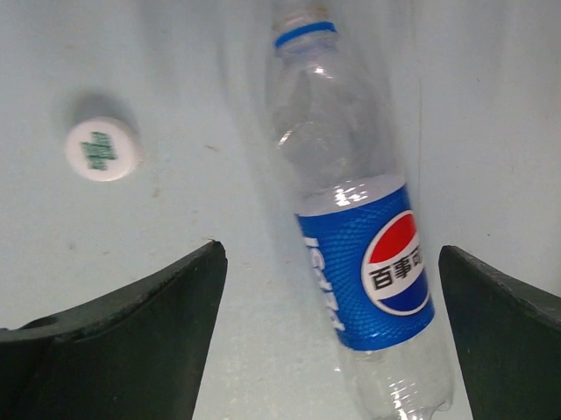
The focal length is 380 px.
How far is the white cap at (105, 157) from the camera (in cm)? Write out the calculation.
True span ≈ 2.9 cm
Edges: (92, 119), (113, 179)
Span in pixels = √((113 - 92)² + (179 - 119)²) = 64 px
Depth = focal length × true span / span in pixels = 380 × 2.9 / 64 = 17.2 cm
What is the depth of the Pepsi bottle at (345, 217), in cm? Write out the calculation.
True span ≈ 5.3 cm
Edges: (302, 228), (408, 202)
Span in pixels = √((408 - 302)² + (228 - 202)²) = 109 px
Depth = focal length × true span / span in pixels = 380 × 5.3 / 109 = 18.5 cm
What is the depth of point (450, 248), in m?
0.14
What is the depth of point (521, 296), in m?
0.09
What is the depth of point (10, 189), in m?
0.18
